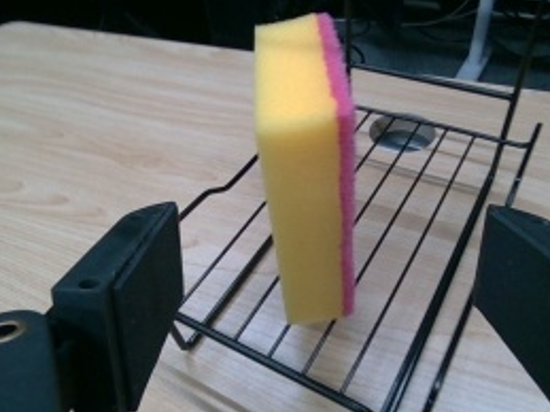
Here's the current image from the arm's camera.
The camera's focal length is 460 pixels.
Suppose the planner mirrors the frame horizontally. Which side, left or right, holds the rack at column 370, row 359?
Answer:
left
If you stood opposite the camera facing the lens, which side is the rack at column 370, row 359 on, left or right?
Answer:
left
